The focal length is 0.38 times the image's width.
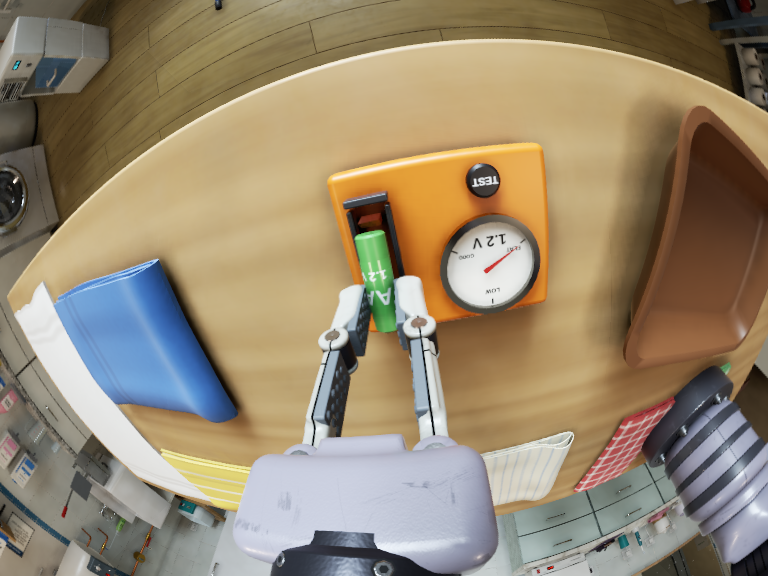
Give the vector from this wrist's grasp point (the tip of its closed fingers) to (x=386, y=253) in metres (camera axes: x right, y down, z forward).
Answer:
(0.002, -0.027, 0.003)

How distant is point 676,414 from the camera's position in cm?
23.4

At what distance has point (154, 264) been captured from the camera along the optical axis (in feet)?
0.578

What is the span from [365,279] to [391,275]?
0.040 ft

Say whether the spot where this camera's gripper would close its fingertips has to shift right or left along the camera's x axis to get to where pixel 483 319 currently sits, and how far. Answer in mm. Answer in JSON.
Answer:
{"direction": "right", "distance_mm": 73}

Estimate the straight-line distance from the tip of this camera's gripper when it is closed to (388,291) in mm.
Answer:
12

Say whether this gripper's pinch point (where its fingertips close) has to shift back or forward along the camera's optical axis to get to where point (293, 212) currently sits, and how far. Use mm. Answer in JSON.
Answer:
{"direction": "forward", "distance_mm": 43}

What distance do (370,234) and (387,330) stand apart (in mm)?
47

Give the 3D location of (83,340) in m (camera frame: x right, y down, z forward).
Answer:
(-0.383, 0.067, 0.221)

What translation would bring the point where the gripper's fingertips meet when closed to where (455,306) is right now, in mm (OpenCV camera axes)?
(44, 0, 41)

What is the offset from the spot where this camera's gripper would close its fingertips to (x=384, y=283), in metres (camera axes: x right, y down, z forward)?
(0.001, -0.013, 0.004)

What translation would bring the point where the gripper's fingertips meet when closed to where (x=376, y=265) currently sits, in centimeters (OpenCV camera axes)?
(-0.2, -2.1, 0.1)

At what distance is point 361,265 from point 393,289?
1.9 centimetres

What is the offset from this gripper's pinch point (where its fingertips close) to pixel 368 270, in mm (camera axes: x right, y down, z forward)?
(-6, -19, 3)

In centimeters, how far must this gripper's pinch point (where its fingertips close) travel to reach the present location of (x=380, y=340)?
8.8

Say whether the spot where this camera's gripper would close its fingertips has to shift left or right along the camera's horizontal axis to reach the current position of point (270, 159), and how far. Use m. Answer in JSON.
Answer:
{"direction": "left", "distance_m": 0.069}

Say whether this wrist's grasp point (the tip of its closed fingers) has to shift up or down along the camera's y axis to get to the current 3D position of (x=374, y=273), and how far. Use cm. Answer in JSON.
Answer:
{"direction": "up", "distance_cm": 1.8}

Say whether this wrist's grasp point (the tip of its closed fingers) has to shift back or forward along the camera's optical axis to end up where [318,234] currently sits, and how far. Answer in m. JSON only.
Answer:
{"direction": "forward", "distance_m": 0.049}

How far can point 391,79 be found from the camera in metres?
0.134

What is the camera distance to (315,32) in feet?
2.357
